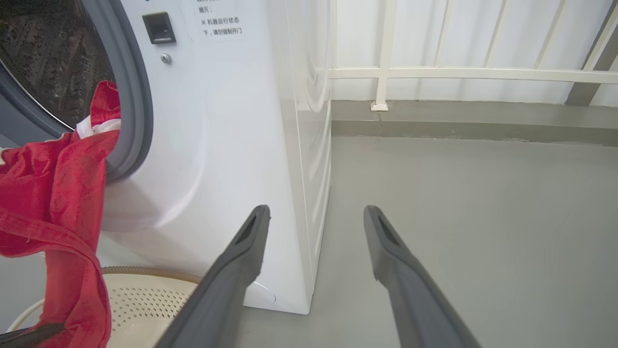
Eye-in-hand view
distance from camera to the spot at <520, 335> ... 41cm
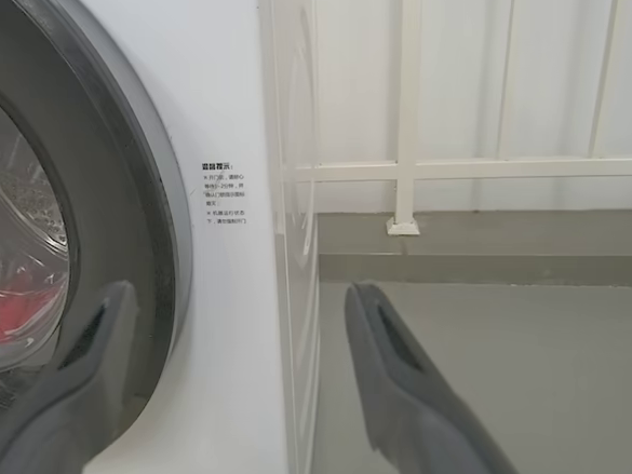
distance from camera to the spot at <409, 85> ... 128cm
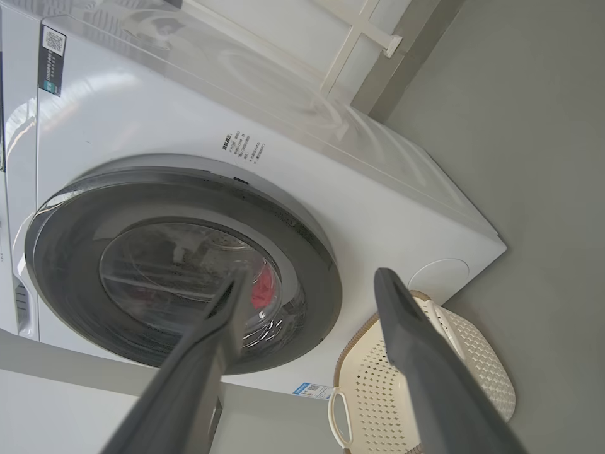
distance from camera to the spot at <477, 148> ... 72cm
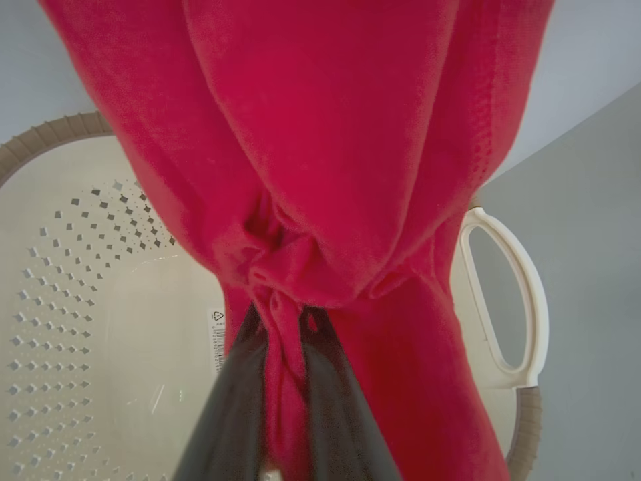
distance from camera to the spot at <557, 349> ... 44cm
